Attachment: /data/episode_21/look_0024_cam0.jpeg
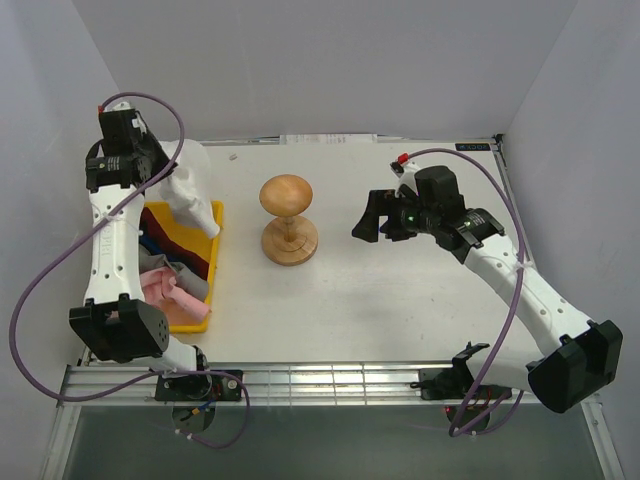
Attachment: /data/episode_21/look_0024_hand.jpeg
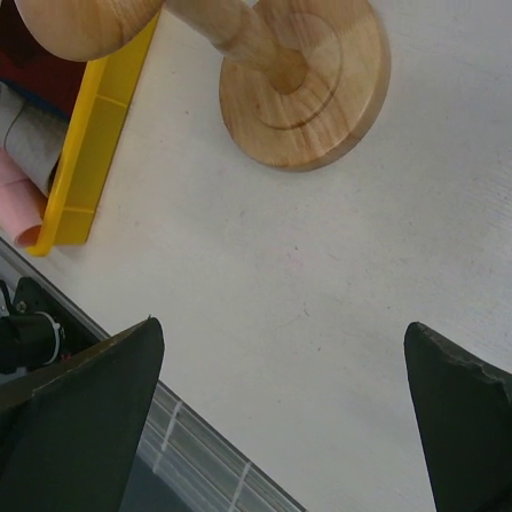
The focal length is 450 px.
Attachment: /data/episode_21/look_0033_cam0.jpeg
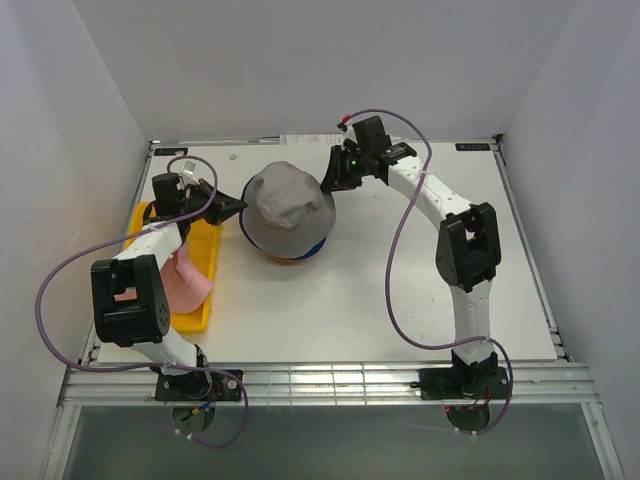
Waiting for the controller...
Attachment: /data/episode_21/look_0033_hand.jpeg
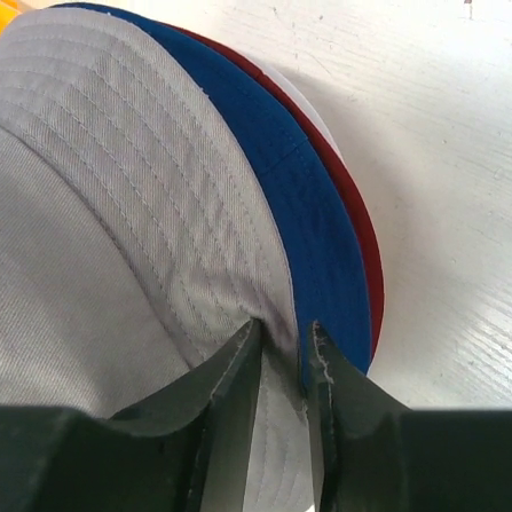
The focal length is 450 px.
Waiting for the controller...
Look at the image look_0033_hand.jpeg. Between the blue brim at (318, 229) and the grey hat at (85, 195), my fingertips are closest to the blue brim.
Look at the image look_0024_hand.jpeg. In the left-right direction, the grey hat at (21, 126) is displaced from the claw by 0.269 metres left.
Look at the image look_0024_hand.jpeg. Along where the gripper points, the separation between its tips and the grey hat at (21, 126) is 0.307 metres.
